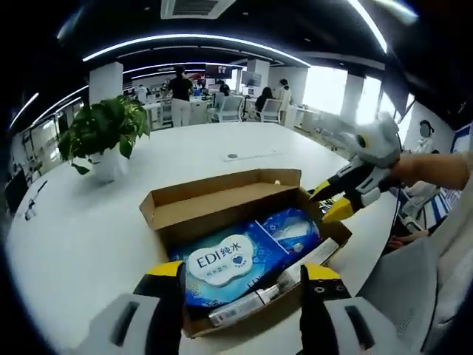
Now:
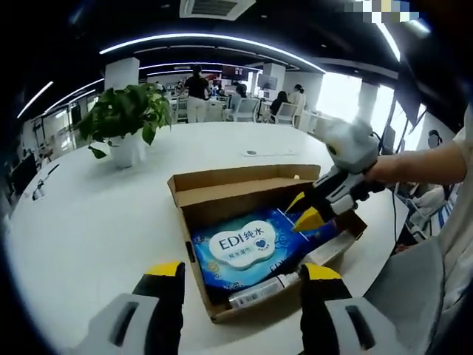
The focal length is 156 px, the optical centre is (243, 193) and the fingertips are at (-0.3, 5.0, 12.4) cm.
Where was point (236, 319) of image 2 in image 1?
[215, 335]
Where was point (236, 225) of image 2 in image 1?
[213, 242]
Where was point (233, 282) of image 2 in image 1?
[212, 300]
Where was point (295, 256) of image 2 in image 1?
[273, 271]
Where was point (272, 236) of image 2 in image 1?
[250, 251]
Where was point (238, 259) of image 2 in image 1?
[215, 277]
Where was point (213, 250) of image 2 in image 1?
[191, 268]
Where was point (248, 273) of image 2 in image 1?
[226, 290]
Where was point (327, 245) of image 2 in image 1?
[309, 256]
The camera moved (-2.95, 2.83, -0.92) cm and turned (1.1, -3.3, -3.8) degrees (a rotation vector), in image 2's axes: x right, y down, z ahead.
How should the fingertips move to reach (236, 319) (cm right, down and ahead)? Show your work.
In image 1: (215, 335)
Lens distortion: too large to triangulate
Depth: about 16.7 cm
Right of the camera: about -1.0 cm
Down from the camera: about 17.9 cm
Offset = (right, down, depth) - fingertips = (-1.0, 17.9, 16.7) - (-0.3, 5.0, 12.4) = (-0.7, 12.9, 4.3) cm
Is that point where the fingertips would close? no
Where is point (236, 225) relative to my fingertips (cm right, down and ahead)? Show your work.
In image 1: (213, 242)
Lens distortion: small
Without the rotation = (213, 242) rotated by (-1.1, 3.3, 3.8) degrees = (219, 243)
Disparity in y = 243 - 225 = 18 px
Pixels from centre = 243 - 193 = 50 px
Depth = (focal length * move down - pixels from centre * move ahead) / disparity = (156 * 2.83 - 50 * (-0.92)) / 18 = (441.48 - (-46)) / 18 = 487.48 / 18 = 27.1 cm
Right of the camera: about -1.4 cm
Down from the camera: about 5.8 cm
Offset = (right, down, depth) - fingertips = (-1.4, 5.8, 27.1) - (-0.3, 5.0, 12.4) = (-1.1, 0.8, 14.7) cm
Is that point where the fingertips would close? no
